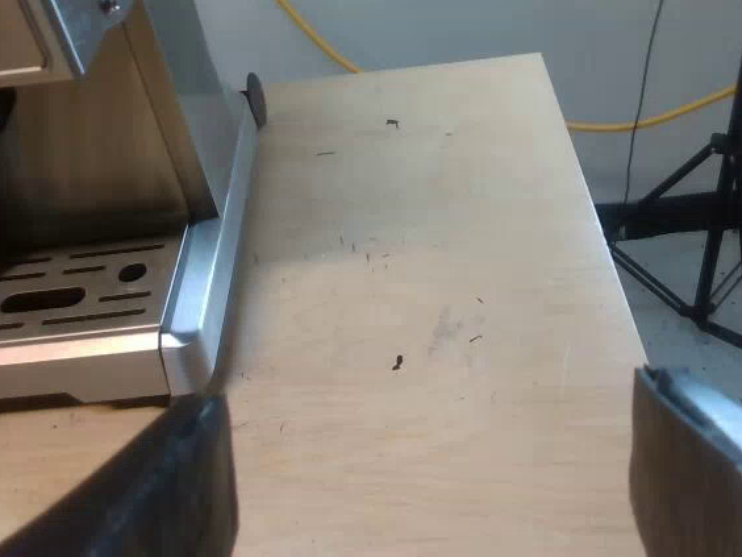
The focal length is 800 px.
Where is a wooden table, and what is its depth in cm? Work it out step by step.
Position in the image: (420, 253)
Edge pixels: (239, 304), (625, 306)
Apparent span = √((625 − 239)² + (306 − 304)²) = 386 px
Real span ≈ 27.9 cm
Distance from the camera = focal length × real span ÷ apparent span = 800 × 27.9 ÷ 386 = 57.8 cm
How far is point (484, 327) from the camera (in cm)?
55.7
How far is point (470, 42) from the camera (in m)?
1.34
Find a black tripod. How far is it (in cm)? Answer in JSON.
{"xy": [729, 190], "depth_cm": 128.4}
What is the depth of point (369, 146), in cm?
73.6
